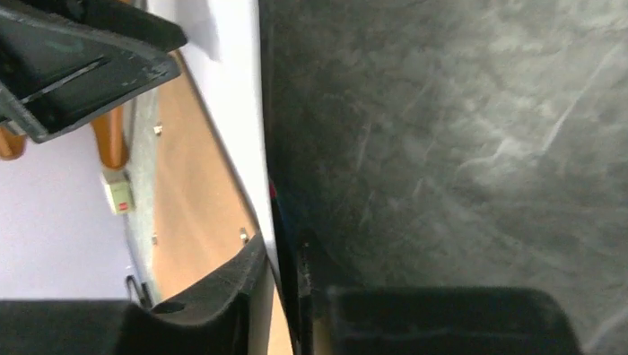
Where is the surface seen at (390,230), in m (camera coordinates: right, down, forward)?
(0.024, 0.017, 0.121)

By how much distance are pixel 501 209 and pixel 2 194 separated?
32.77 inches

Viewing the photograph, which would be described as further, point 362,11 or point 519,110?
point 362,11

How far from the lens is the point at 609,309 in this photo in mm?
73

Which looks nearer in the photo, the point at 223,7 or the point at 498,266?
the point at 498,266

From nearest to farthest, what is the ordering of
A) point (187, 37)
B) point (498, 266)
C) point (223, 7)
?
point (498, 266) → point (223, 7) → point (187, 37)

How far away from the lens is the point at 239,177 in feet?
0.712

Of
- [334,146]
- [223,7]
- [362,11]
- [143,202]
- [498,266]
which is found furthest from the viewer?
[143,202]

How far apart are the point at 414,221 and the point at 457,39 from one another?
0.049 metres

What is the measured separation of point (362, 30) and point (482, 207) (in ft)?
0.203

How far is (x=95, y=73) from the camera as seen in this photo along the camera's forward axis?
0.205 metres

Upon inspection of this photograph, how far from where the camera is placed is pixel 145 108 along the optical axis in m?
0.420

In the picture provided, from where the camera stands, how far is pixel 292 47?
15.2 cm

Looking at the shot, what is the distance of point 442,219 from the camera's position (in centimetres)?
10.4

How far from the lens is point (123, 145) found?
0.572 meters

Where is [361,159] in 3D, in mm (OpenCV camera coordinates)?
(15, -6, 127)

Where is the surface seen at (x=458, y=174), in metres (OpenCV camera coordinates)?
(0.036, -0.001, 0.097)

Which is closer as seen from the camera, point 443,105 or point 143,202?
point 443,105

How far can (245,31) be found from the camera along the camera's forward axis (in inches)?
7.00

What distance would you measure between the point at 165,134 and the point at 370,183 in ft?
0.923

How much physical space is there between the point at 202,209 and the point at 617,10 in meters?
0.264

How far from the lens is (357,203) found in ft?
0.436
